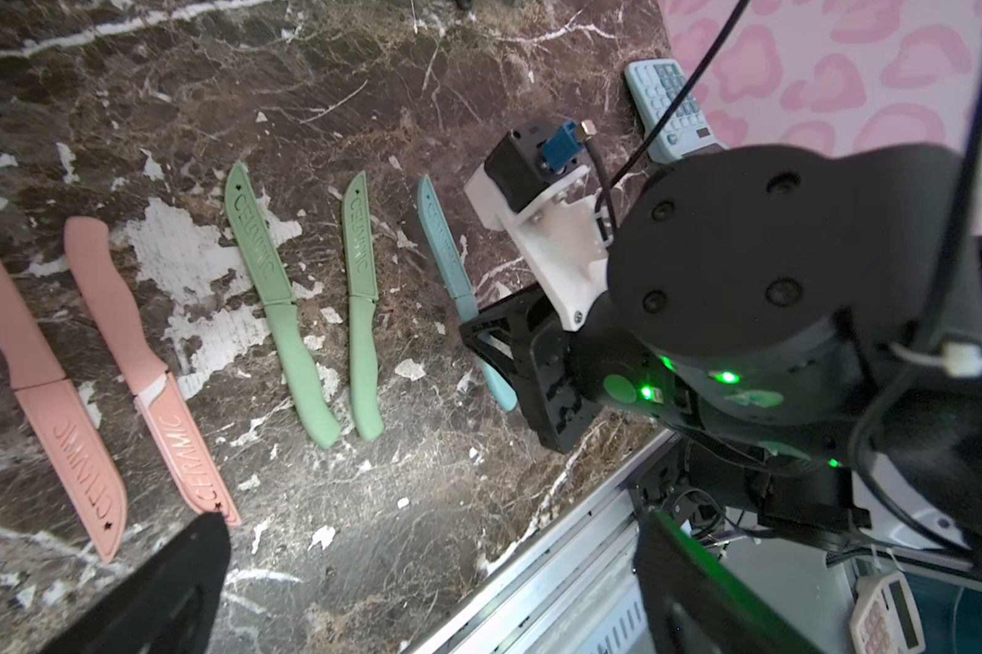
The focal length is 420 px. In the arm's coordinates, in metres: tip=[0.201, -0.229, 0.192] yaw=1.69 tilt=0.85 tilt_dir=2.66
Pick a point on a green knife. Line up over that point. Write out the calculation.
Green knife: pixel (248, 226)
Where the gripper would land: (264, 445)
Gap right in the picture ≈ -0.020 m
Gap up in the picture ≈ 0.120 m
Picture right, in the arm's axes = (cos(yaw), sin(yaw)) = (cos(1.69), sin(1.69)) = (-0.119, 0.993)
Picture up, in the arm's axes = (-sin(yaw), cos(yaw)) = (-0.993, -0.119)
Move = gap right × picture right + gap up × picture up = -0.020 × (-0.119, 0.993) + 0.120 × (-0.993, -0.119) = (-0.117, -0.034) m
Target = tip + move = (0.201, -0.229) + (-0.117, -0.034) = (0.084, -0.263) m
Distance to move = √((-0.117)² + (-0.034)²) = 0.122 m
Lined up before moving (within 0.02 m)? 0.122 ≥ 0.02, so no
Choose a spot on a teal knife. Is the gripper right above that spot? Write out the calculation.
Teal knife: pixel (434, 223)
Where the gripper would land: (264, 445)
Gap right in the picture ≈ 0.110 m
Gap up in the picture ≈ 0.147 m
Picture right, in the arm's axes = (cos(yaw), sin(yaw)) = (cos(1.69), sin(1.69)) = (-0.119, 0.993)
Picture up, in the arm's axes = (-sin(yaw), cos(yaw)) = (-0.993, -0.119)
Move = gap right × picture right + gap up × picture up = 0.110 × (-0.119, 0.993) + 0.147 × (-0.993, -0.119) = (-0.159, 0.092) m
Target = tip + move = (0.201, -0.229) + (-0.159, 0.092) = (0.042, -0.137) m
Distance to move = √((-0.159)² + 0.092²) = 0.184 m
Lined up (within 0.02 m)? 0.184 ≥ 0.02, so no
